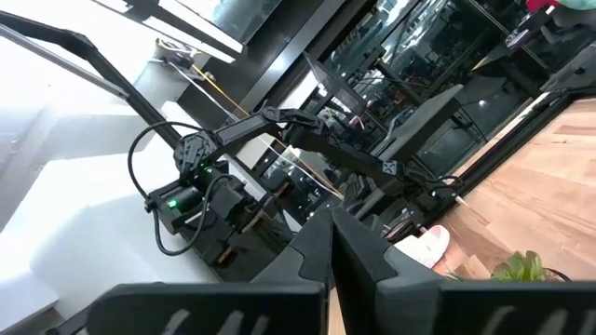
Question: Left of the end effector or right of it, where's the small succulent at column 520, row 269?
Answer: right

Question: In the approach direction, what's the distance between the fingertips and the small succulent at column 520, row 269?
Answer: about 13.8 centimeters

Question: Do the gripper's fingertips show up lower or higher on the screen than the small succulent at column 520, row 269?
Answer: higher

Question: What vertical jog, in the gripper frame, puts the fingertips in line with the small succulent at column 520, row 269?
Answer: down 13.5 centimeters

